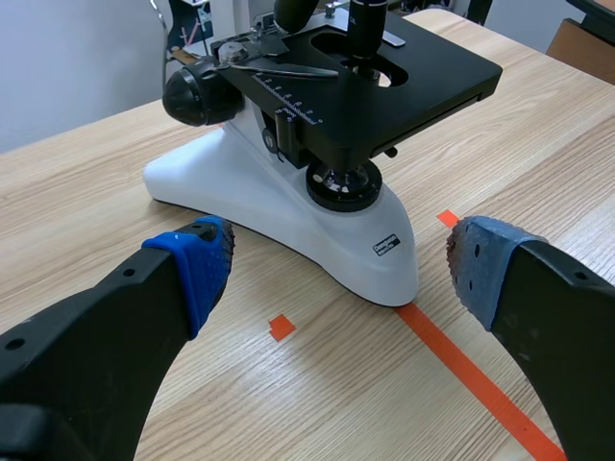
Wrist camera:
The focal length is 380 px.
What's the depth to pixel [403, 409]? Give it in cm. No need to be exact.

29

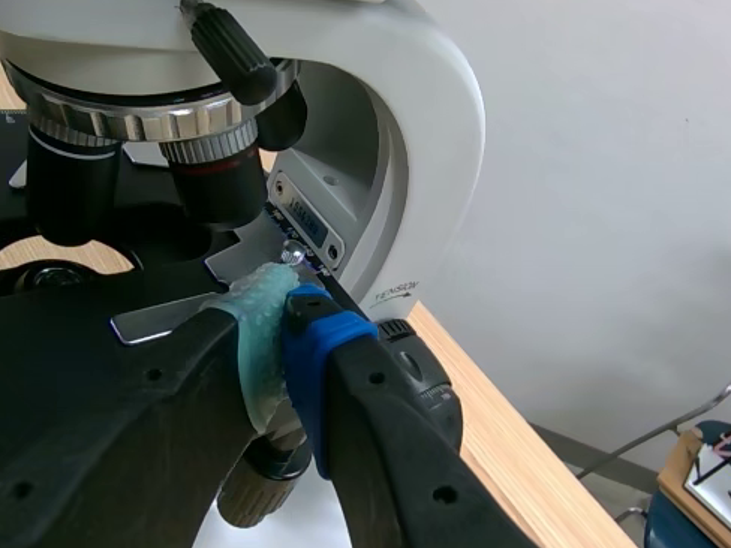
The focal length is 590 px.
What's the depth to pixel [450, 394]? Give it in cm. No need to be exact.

25

